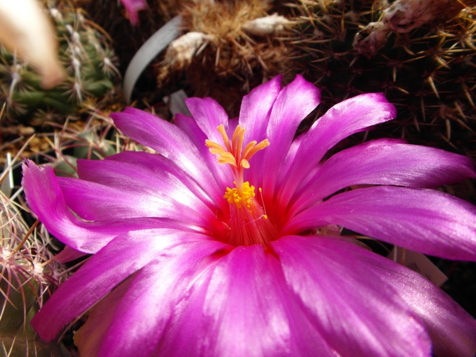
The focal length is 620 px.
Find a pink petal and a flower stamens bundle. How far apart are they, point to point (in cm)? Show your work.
Pink petal: at (104, 275), depth ~ 8.3 cm
Flower stamens bundle: at (243, 192), depth ~ 9.9 cm
Gap across the image ~ 2.2 cm
Depth gap = 9.9 - 8.3 = 1.6 cm
Distance = sqrt(gap across the image**2 + depth gap**2) = sqrt(2.2**2 + 1.6**2) = 2.7 cm
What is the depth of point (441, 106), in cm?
11.0
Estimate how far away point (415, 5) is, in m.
0.099
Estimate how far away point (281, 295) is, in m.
0.081
